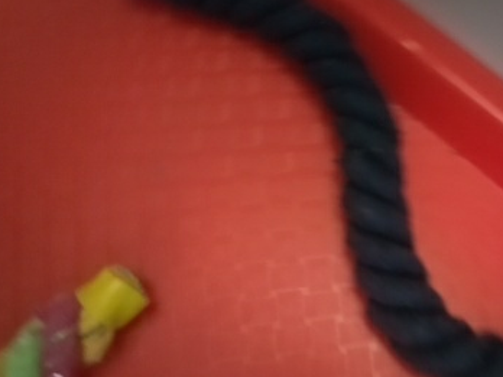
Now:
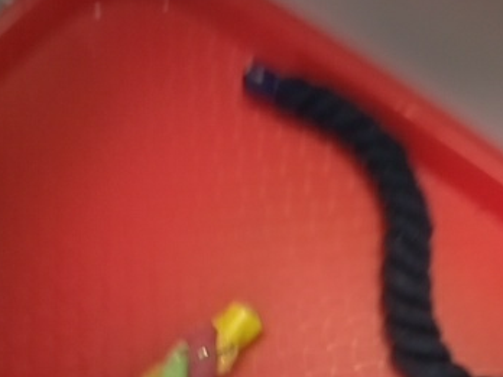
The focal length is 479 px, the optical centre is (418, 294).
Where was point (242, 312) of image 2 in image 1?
[115, 282]
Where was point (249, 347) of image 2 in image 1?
[130, 327]
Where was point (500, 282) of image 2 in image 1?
[480, 248]
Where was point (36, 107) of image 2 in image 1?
out of view
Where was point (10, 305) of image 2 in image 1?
out of view
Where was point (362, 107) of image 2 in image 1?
[303, 5]
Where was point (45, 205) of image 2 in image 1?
out of view
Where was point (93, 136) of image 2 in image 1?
out of view
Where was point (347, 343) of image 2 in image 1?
[269, 323]
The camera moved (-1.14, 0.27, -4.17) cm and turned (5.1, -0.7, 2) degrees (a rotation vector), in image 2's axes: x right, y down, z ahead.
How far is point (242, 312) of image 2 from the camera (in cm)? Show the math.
Same point in image 1: (115, 282)
Lens distortion: too large to triangulate
Depth by eye ≈ 14.4 cm
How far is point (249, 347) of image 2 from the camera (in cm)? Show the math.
Same point in image 1: (130, 327)
Lens distortion: too large to triangulate
Depth by eye ≈ 15.5 cm
